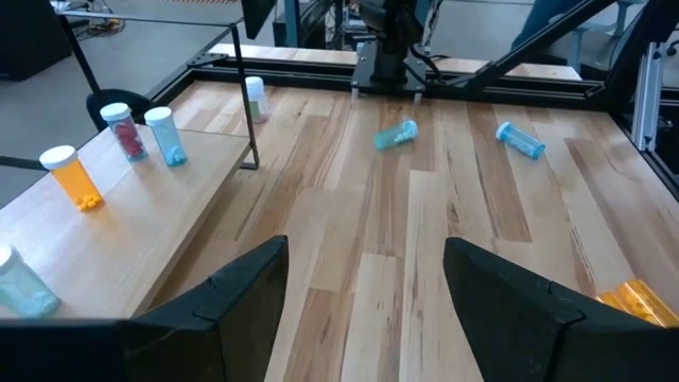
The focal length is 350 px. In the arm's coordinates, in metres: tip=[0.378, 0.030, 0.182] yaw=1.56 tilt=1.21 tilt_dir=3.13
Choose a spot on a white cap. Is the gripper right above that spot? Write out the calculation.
White cap: at (59, 155)
Where the gripper would land: below the image
Error right in the image ≈ -0.261 m
Error up in the image ≈ 0.179 m
Image right, in the arm's axes = (cos(yaw), sin(yaw)) = (cos(1.56), sin(1.56)) = (0.011, 1.000)
Image up, in the arm's axes = (-sin(yaw), cos(yaw)) = (-1.000, 0.011)
Move = error right * image right + error up * image up = -0.261 * (0.011, 1.000) + 0.179 * (-1.000, 0.011) = (-0.182, -0.259) m
New position = tip + move = (0.378, 0.030) + (-0.182, -0.259) = (0.196, -0.229) m
Length of the move = sqrt((-0.182)^2 + (-0.259)^2) = 0.317 m
Lined up (within 0.02 m)? 0.317 >= 0.02, so no
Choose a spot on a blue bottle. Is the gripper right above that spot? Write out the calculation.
Blue bottle: at (507, 133)
Where the gripper would land: below the image
Error right in the image ≈ 0.221 m
Error up in the image ≈ 0.350 m
Image right, in the arm's axes = (cos(yaw), sin(yaw)) = (cos(1.56), sin(1.56)) = (0.011, 1.000)
Image up, in the arm's axes = (-sin(yaw), cos(yaw)) = (-1.000, 0.011)
Move = error right * image right + error up * image up = 0.221 * (0.011, 1.000) + 0.350 * (-1.000, 0.011) = (-0.348, 0.225) m
New position = tip + move = (0.378, 0.030) + (-0.348, 0.225) = (0.030, 0.255) m
Length of the move = sqrt((-0.348)^2 + 0.225^2) = 0.414 m
Lined up (within 0.02 m)? 0.414 >= 0.02, so no
